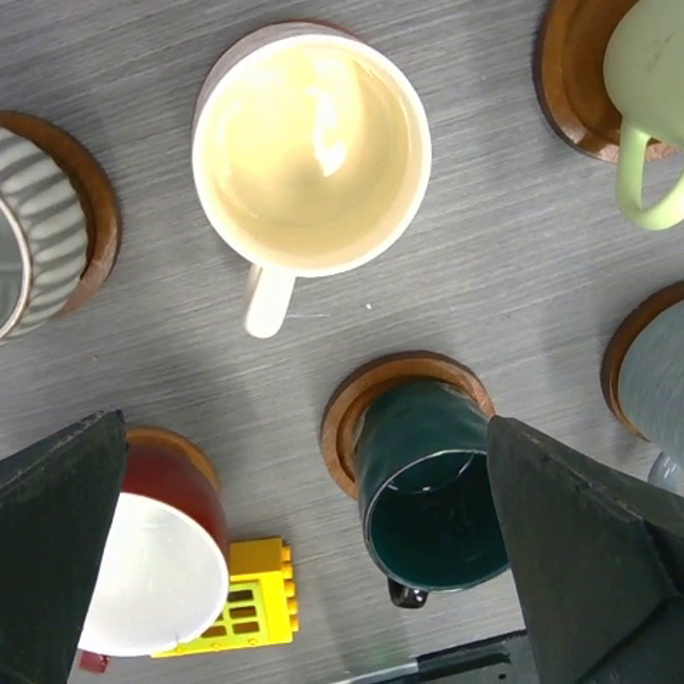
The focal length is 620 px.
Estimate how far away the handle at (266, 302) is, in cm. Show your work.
Real size ≈ 3.1 cm
Edge pixels: (259, 336), (274, 269)
Size in the image = sqrt((274 - 259)^2 + (336 - 269)^2) = 69 px
Distance from the camera = focal length * real size / size in the image = 620 * 3.1 / 69 = 27.9 cm
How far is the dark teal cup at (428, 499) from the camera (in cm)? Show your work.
Real size ≈ 11.2 cm
Edge pixels: (411, 383), (442, 590)
Size in the image = sqrt((442 - 411)^2 + (590 - 383)^2) = 209 px
Distance from the camera = focal length * real size / size in the image = 620 * 11.2 / 209 = 33.2 cm
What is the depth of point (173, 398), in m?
0.375
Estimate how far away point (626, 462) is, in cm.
41.2
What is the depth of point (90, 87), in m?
0.305
